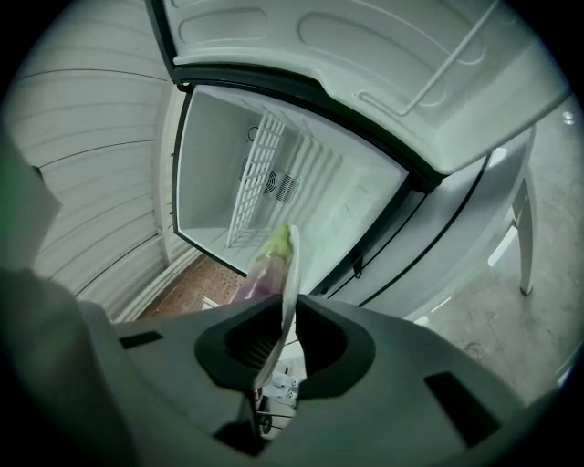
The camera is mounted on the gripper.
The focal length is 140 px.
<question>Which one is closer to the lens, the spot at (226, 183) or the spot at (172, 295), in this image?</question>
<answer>spot at (226, 183)</answer>
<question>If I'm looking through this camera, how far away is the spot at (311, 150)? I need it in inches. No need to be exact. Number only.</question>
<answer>15</answer>
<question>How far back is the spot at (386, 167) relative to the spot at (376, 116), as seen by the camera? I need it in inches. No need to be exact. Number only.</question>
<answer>4</answer>
